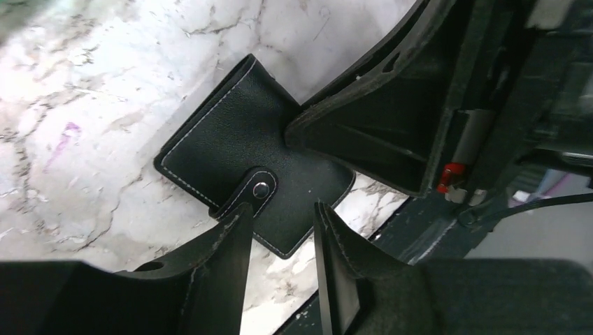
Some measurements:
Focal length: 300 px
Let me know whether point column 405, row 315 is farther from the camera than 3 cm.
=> yep
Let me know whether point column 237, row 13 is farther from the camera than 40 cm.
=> nope
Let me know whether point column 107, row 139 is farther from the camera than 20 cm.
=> nope
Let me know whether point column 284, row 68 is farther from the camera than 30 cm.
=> nope
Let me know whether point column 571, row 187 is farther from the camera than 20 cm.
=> yep
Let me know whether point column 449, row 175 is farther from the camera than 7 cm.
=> yep
